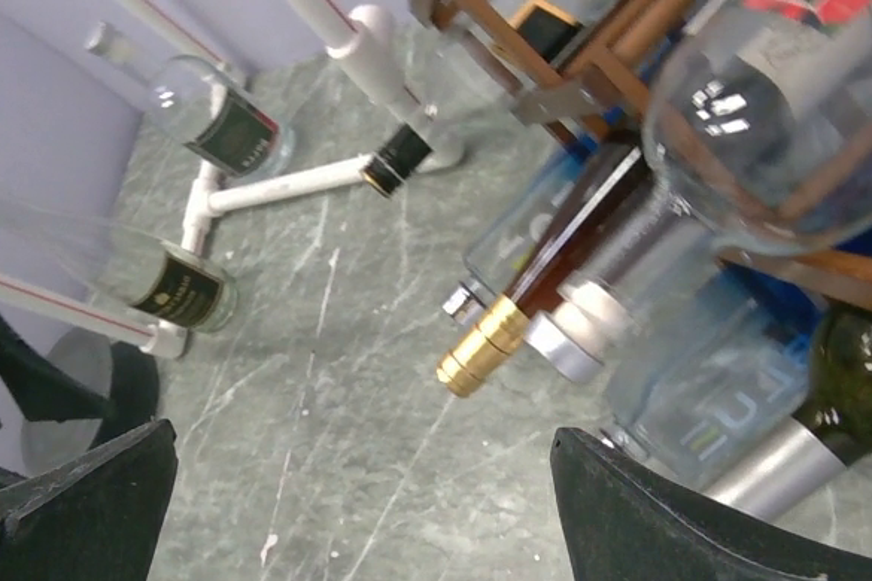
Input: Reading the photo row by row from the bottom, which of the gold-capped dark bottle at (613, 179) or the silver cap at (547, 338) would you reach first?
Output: The silver cap
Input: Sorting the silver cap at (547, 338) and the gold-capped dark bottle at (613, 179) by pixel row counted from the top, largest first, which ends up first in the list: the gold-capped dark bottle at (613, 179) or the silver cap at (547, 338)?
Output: The silver cap
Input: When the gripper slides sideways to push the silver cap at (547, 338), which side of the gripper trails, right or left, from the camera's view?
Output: Left
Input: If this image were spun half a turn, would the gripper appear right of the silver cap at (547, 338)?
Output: Yes
